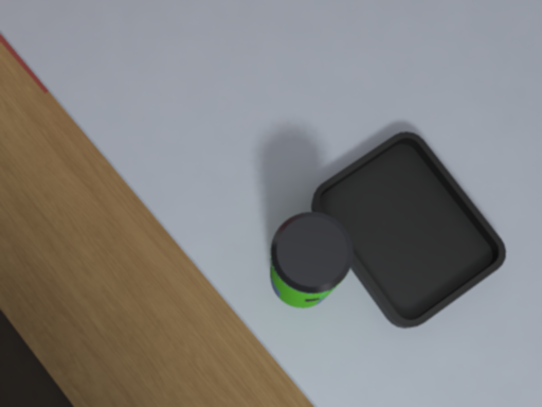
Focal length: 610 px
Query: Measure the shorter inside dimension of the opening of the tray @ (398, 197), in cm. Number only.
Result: 10.2
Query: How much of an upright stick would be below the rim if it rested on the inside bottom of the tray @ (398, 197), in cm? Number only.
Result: 1.6
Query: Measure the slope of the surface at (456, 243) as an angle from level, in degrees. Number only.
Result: 0
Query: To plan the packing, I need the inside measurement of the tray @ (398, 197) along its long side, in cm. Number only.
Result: 12.9
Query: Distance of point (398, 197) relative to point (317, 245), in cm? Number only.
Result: 16.5
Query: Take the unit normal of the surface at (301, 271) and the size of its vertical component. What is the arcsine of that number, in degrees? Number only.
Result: 90
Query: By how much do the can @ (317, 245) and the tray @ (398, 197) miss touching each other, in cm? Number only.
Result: 1.2
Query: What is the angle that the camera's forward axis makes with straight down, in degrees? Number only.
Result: 14
